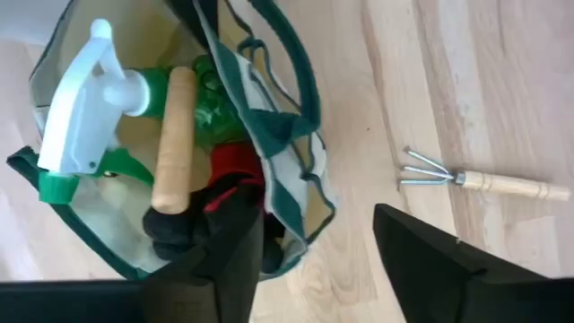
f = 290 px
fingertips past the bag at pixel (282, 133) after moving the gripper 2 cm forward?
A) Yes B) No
B) No
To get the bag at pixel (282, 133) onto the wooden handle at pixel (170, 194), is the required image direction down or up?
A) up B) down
B) down
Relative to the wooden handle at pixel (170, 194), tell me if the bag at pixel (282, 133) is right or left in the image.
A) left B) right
B) right
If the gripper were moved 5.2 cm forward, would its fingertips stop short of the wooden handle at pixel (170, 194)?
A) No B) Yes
A) No
